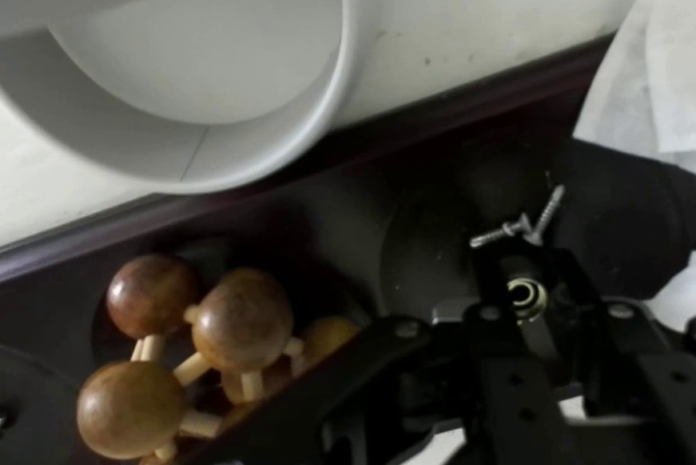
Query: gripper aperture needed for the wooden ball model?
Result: ~2.4cm
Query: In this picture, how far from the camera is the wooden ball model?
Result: ~13.9cm
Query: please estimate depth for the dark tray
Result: ~16.9cm
